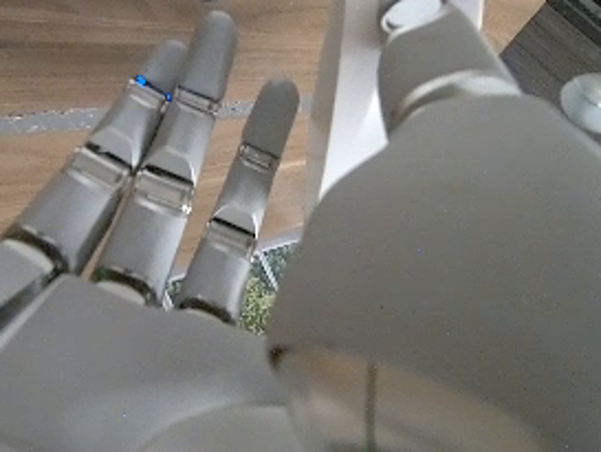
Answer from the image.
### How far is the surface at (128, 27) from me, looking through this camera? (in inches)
12.0 inches

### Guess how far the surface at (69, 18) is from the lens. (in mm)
271 millimetres

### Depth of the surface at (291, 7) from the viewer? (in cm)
39.6 centimetres

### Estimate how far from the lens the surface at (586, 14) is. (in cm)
172.1 centimetres

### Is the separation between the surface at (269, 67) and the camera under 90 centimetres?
yes

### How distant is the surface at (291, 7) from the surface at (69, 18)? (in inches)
7.4 inches

